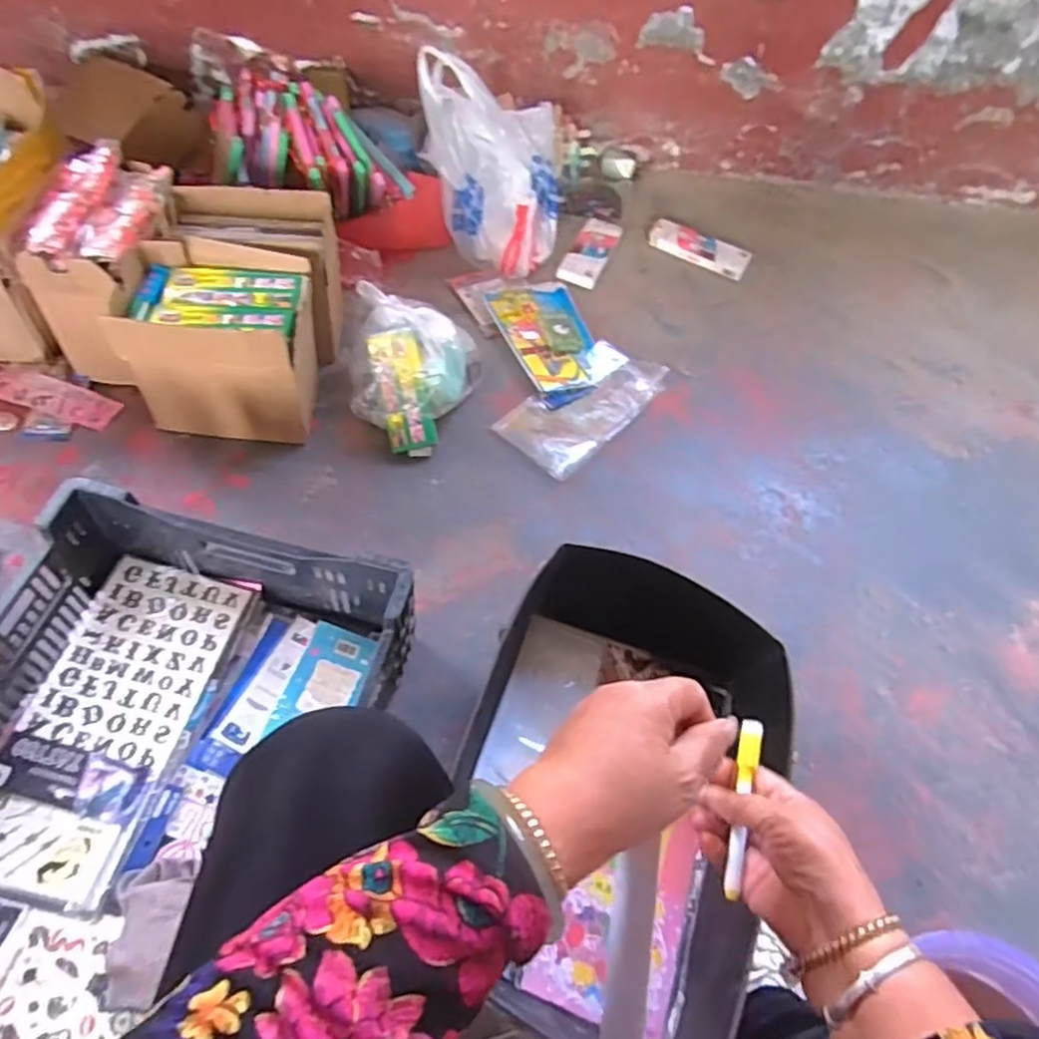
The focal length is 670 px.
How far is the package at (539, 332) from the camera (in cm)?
122.5
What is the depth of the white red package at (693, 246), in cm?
146.1
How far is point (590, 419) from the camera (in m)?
1.13
